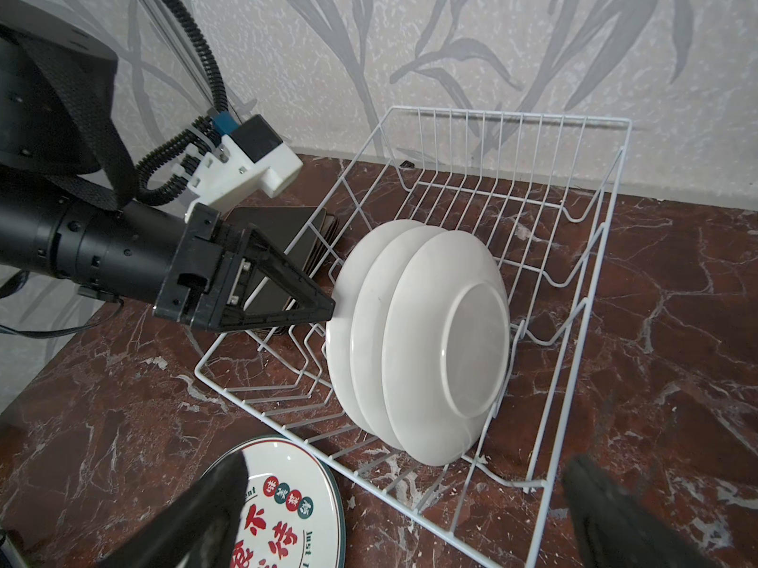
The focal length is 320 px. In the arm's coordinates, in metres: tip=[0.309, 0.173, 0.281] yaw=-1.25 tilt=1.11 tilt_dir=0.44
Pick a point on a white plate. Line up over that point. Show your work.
White plate: at (445, 353)
Spot straight below the gripper: (462, 512)
Gap right in the picture ≈ 0.008 m, after correcting for the viewing angle (in raw pixels, the point is left of the landing spot)
Gap up in the picture ≈ 0.090 m
Picture right, in the arm's axes = (cos(yaw), sin(yaw)) = (cos(-1.25), sin(-1.25)) = (0.315, -0.949)
Picture up, in the arm's axes = (-sin(yaw), cos(yaw)) = (0.949, 0.315)
Move = gap right × picture right + gap up × picture up = 0.008 × (0.315, -0.949) + 0.090 × (0.949, 0.315) = (0.088, 0.021) m
Target = tip + move = (0.309, 0.173) + (0.088, 0.021) = (0.397, 0.194) m
Length of the move = √(0.088² + 0.021²) = 0.090 m
Already lined up (within 0.02 m)? 0.090 ≥ 0.02, so no
